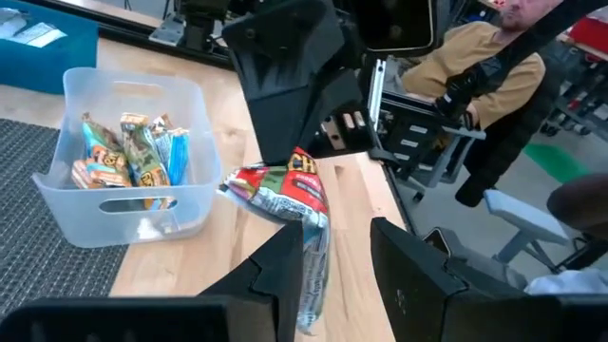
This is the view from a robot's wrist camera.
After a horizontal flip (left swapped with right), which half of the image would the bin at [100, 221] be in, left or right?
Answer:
right
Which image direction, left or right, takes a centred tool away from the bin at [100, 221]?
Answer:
right
